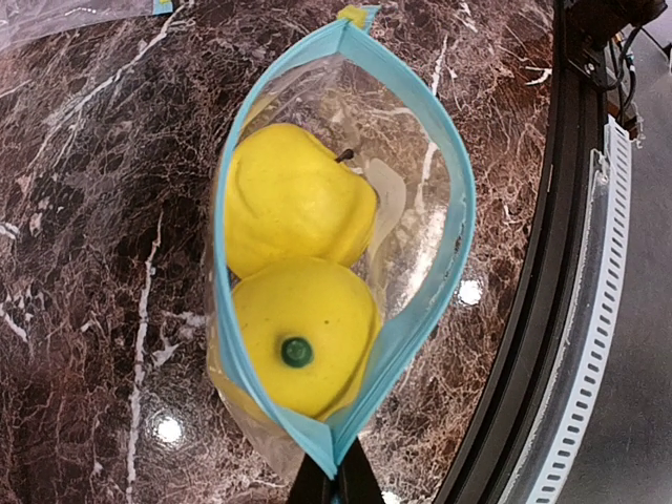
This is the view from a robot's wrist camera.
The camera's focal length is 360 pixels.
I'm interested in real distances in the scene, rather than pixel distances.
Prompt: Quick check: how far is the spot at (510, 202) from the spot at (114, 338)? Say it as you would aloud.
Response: twenty-nine centimetres

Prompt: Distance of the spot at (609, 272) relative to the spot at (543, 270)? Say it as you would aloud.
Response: nine centimetres

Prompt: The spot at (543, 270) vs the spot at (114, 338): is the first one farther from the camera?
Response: yep

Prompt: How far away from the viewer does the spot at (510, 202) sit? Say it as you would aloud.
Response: twenty-five centimetres

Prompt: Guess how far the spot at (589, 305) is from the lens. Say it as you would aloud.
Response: twenty-five centimetres

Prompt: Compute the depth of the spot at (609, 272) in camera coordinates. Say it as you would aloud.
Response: twenty-six centimetres

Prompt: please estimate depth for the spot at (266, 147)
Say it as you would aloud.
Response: fourteen centimetres

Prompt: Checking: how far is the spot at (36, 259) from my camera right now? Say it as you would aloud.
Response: nineteen centimetres

